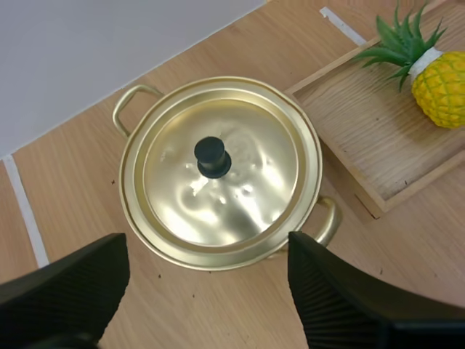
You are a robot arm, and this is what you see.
[INFO] the black knob at [213, 159] longest visible dimension: 3.3 centimetres
[INFO] width (the black knob at [213, 159]): 2.3 centimetres
[INFO] the lid at [220, 174] width, estimated: 16.8 centimetres
[INFO] depth reading for the lid at [220, 174]: 22.5 centimetres
